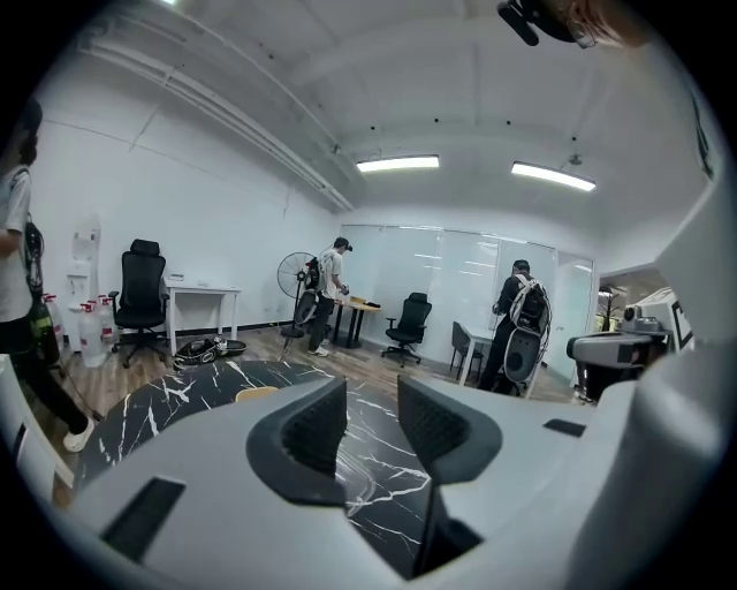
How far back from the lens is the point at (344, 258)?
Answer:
372.7 cm
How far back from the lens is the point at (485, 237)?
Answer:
266.4 cm
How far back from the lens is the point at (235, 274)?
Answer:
217.1 cm
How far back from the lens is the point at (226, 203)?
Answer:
180.5 cm
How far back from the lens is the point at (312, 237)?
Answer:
340.0 cm
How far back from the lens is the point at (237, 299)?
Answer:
180.6 cm
